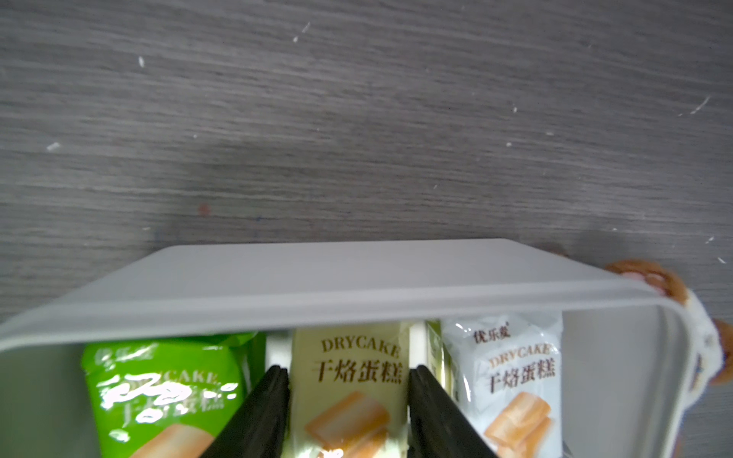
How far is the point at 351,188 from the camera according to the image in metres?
0.111

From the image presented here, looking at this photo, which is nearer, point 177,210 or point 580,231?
point 177,210

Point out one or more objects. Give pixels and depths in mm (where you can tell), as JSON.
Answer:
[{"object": "white packet", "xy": [512, 380], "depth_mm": 97}, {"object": "green wrapper", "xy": [167, 392], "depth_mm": 76}, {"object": "storage box", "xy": [317, 285]}, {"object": "cream-yellow Drycake packet", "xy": [348, 399], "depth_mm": 69}]

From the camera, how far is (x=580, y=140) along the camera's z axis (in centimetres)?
12.2

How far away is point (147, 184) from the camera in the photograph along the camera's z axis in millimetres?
99

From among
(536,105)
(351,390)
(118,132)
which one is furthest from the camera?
(536,105)

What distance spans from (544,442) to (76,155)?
206 mm

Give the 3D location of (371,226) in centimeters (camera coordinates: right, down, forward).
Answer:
(0.7, -0.1, 11.5)

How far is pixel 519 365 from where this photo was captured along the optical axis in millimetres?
97

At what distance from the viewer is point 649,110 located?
12.5cm

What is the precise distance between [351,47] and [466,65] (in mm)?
49

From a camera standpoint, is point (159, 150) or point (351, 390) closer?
point (351, 390)

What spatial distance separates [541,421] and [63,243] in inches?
7.74

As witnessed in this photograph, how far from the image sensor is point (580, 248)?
13.3 centimetres

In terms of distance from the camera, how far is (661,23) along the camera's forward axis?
118 mm

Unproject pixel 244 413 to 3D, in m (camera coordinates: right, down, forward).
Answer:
(-0.032, 0.049, 0.073)

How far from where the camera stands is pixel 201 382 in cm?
7.8

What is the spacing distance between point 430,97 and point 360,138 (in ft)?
0.111
